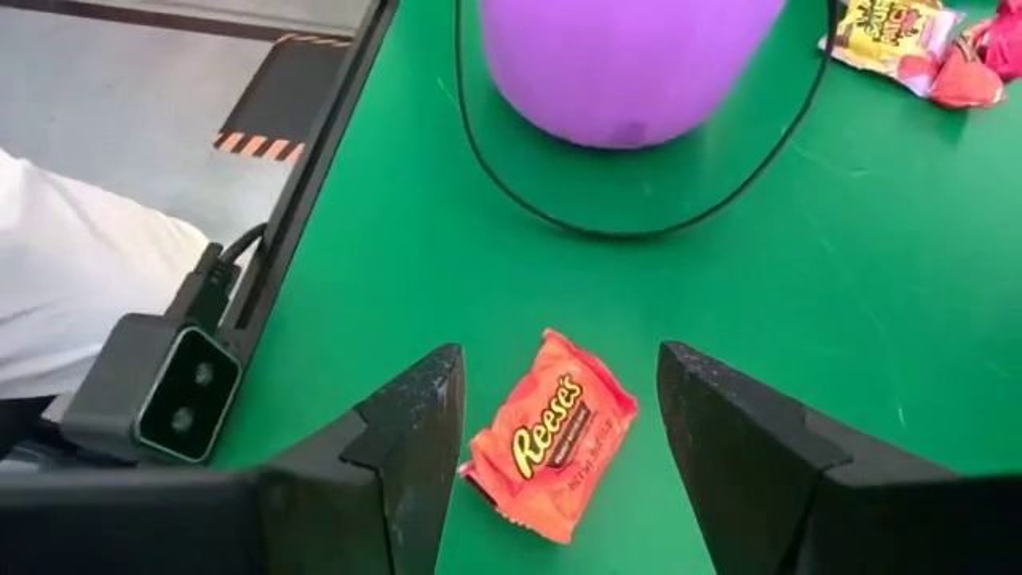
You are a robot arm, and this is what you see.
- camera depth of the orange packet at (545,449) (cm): 19.9
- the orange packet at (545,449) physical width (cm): 4.8
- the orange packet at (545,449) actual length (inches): 3.0
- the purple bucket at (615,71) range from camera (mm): 237
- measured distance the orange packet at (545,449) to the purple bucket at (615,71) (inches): 6.7
